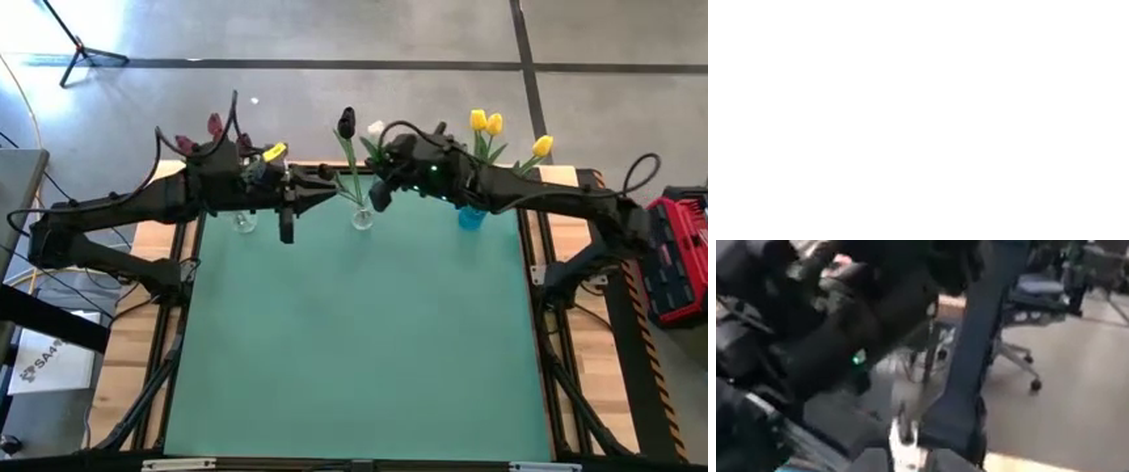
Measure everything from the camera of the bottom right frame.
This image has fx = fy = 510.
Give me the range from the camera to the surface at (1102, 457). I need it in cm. about 271.0 cm
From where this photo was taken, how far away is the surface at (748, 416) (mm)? about 211 mm
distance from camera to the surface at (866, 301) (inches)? about 10.2 in
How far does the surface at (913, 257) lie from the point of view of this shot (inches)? about 10.4 in
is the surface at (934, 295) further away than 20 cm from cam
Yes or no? yes
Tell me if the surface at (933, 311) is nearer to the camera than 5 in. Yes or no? no
